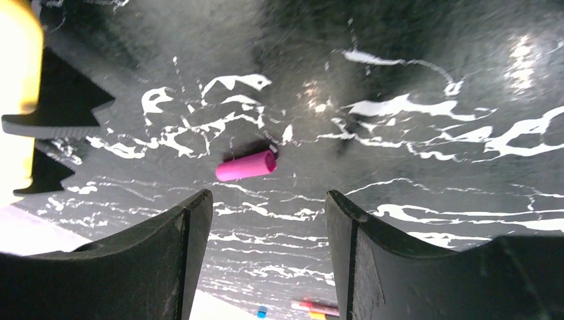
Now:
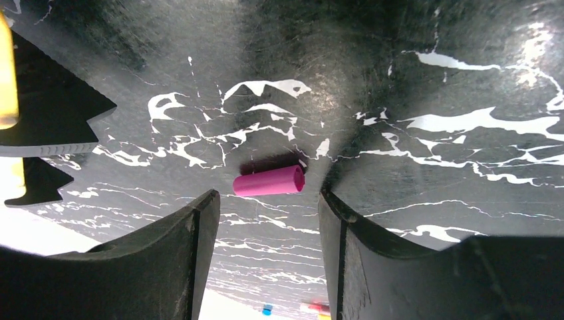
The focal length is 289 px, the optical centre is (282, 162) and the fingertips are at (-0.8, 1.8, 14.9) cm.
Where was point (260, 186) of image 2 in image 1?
[240, 172]
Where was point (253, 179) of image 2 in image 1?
[233, 165]
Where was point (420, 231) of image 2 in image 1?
[381, 211]
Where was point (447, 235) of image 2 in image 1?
[405, 213]
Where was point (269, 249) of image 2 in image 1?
[256, 239]
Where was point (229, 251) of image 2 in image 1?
[220, 244]
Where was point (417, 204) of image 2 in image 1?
[372, 184]
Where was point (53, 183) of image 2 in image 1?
[56, 175]
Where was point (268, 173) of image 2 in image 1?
[245, 159]
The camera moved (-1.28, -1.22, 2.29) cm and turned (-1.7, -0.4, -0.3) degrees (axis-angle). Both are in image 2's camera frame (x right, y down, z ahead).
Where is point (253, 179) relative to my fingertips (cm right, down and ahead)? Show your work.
Match in image 1: (233, 165)
Lens distortion: small
Corrected for the turn = (233, 165) rotated by (1.7, 0.4, 0.3) degrees = (235, 156)
Parallax in y = 156 − 179 = -23 px
Pixels from centre = 156 − 162 = -6 px
Depth = (focal length × move down − pixels from centre × move ahead) ÷ parallax = (289 × (-1.22) − (-6) × 2.29) ÷ (-23) = (-352.58 − (-13.74)) ÷ (-23) = -338.84 ÷ (-23) = 14.7 cm
Right of the camera = (x − centre x) × depth ÷ focal length = (253 − 282) × 14.7 ÷ 289 = -1.5 cm
Down from the camera = (y − centre y) × depth ÷ focal length = (179 − 162) × 14.7 ÷ 289 = 0.9 cm
From the fingertips = (right, down, depth) − fingertips = (-1.5, 0.9, 14.7) − (-0.8, 1.8, 14.9) = (-0.7, -0.9, -0.2) cm
Between the fingers? maybe
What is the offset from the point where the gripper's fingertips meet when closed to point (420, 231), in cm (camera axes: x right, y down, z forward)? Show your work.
Match in image 1: (381, 211)
Lens distortion: small
Corrected for the turn = (381, 211) rotated by (1.7, 0.4, 0.3) degrees = (383, 203)
Parallax in x = 383 − 420 = -37 px
Pixels from centre = 383 − 282 = 101 px
Depth = (focal length × move right − pixels from centre × move ahead) ÷ parallax = (289 × (-1.28) − 101 × 2.29) ÷ (-37) = (-369.92 − 231.29) ÷ (-37) = -601.21 ÷ (-37) = 16.2 cm
Right of the camera = (x − centre x) × depth ÷ focal length = (420 − 282) × 16.2 ÷ 289 = 7.7 cm
Down from the camera = (y − centre y) × depth ÷ focal length = (231 − 162) × 16.2 ÷ 289 = 3.9 cm
From the fingertips = (right, down, depth) − fingertips = (7.7, 3.9, 16.2) − (-0.8, 1.8, 14.9) = (8.5, 2.1, 1.3) cm
Between the fingers? no
